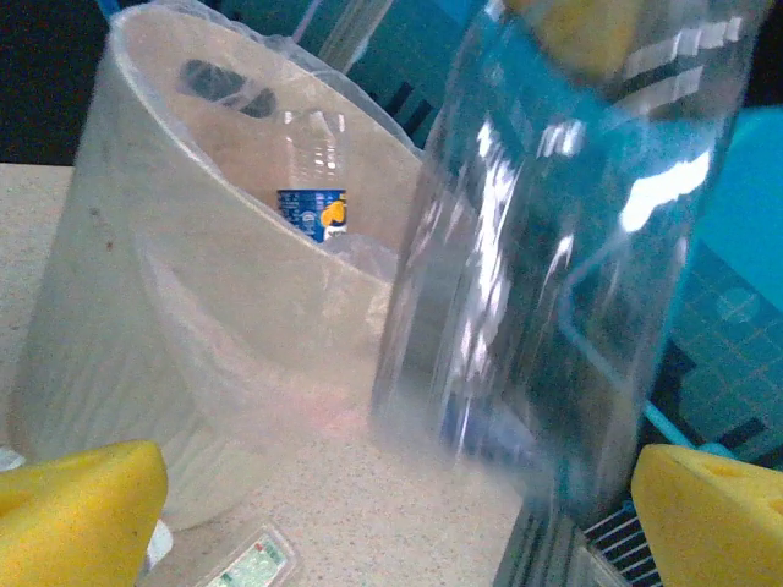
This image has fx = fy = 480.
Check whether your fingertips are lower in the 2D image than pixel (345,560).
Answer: no
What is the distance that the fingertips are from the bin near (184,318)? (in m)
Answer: approx. 0.144 meters
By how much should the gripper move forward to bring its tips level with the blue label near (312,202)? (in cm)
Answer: approx. 29.6 centimeters
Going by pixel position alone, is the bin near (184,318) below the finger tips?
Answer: no
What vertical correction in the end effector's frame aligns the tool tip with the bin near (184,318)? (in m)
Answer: down by 0.029 meters
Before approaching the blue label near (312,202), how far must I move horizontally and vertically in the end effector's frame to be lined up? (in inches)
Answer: left by 2.7 inches / down by 1.3 inches
